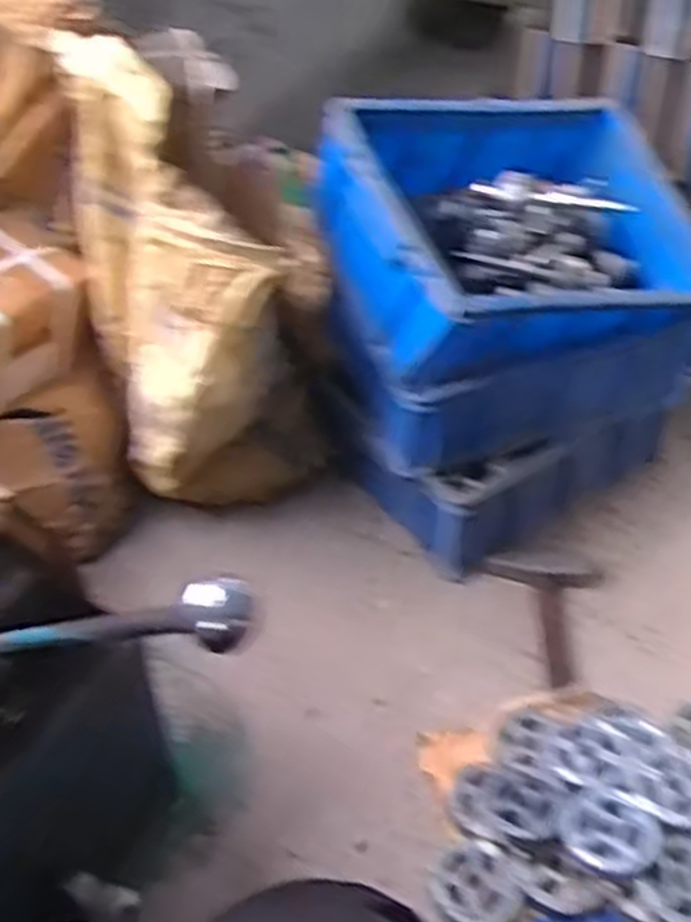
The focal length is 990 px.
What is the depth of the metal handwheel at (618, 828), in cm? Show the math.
Endpoints: (563, 809), (654, 864)
Actual size ≈ 9.6 cm
Size in pixels = √((654 - 563)² + (864 - 809)²) = 106 px
Distance = focal length · actual size / size in pixels = 990 · 9.6 / 106 = 89.7 cm
